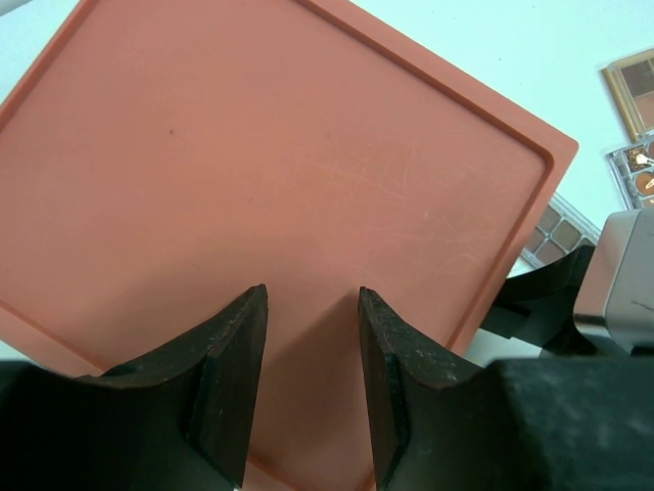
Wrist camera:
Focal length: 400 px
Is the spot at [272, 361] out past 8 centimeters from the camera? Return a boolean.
True

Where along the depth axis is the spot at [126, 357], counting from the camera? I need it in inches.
Approximately 5.9 inches.

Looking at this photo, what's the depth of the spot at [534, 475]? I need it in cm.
Approximately 3.1 centimeters.

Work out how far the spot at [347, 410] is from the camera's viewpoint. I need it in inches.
Approximately 6.0 inches.

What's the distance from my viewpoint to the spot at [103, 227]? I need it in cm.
Approximately 15.6 centimeters.

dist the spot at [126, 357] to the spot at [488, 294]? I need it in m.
Approximately 0.141 meters.

